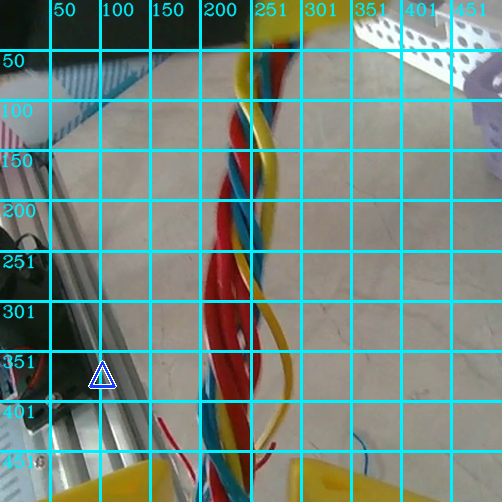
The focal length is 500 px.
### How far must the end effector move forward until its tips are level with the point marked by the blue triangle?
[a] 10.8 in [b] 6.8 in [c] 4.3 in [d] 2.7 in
[a]

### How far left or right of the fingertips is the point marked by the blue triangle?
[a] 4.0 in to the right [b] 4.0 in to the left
[b]

